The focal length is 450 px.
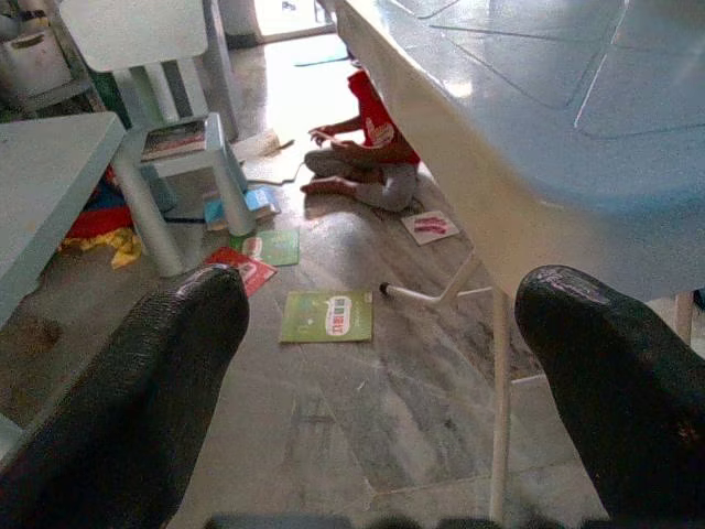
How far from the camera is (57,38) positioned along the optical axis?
1.331 m

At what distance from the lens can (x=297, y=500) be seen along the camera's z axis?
0.752 metres

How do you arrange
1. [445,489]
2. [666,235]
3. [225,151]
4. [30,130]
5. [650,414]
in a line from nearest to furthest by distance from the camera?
[650,414] → [666,235] → [445,489] → [30,130] → [225,151]

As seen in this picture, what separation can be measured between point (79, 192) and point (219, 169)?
418 mm

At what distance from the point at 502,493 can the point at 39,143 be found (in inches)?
41.28

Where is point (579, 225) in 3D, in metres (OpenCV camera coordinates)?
(0.064, -0.011, 0.125)

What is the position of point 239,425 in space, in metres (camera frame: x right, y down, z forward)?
(-0.222, 0.311, 0.856)

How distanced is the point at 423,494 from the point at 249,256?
724mm

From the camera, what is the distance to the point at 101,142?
2.811ft

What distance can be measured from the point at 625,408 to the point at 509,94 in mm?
154

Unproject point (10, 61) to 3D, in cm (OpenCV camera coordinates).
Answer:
(-97.0, -57.5, 124.8)

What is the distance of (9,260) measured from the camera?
0.583 metres

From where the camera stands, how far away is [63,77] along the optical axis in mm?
1365

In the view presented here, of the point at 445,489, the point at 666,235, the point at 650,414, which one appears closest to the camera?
the point at 650,414

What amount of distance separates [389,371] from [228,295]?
857 mm

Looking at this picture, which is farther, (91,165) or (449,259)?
(449,259)

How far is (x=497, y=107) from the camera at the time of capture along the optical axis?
0.178 metres

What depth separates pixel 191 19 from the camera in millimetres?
1162

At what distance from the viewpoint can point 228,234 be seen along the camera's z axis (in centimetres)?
126.4

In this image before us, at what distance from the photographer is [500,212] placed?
15.6 cm

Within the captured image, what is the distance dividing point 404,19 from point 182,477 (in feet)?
1.023

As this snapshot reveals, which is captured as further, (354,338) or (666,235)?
(354,338)

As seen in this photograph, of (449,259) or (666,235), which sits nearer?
(666,235)
